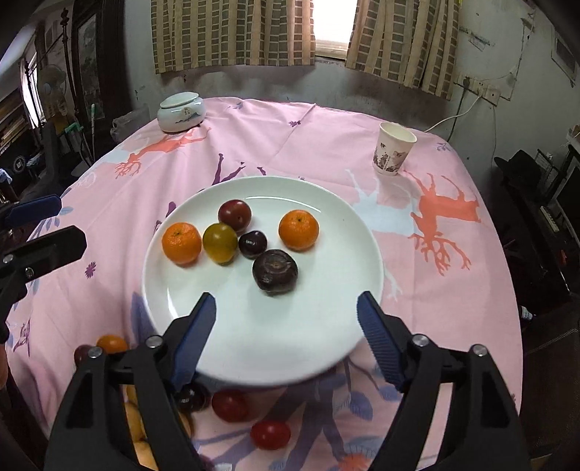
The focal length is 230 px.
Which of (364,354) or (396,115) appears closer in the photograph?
(364,354)

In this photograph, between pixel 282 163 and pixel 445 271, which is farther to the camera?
pixel 282 163

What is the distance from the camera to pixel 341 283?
233mm

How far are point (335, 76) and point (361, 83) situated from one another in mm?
127

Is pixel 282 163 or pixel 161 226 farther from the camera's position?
pixel 282 163

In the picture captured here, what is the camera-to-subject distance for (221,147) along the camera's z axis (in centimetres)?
41.4

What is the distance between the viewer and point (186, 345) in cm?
7.7

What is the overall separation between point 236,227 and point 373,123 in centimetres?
48.5

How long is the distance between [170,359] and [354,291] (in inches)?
7.57

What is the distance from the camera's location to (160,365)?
63 mm

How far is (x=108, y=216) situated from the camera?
0.294 metres

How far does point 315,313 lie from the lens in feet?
0.704

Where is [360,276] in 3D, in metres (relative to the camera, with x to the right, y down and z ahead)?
(0.074, 0.043, 0.229)

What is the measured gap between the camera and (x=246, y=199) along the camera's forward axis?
30.1cm

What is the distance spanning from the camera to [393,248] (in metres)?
0.269

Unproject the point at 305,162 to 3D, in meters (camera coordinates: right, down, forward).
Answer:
(0.029, -0.132, 0.396)

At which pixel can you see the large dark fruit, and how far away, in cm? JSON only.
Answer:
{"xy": [274, 272], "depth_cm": 21.6}

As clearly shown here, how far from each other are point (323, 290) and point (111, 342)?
227 mm
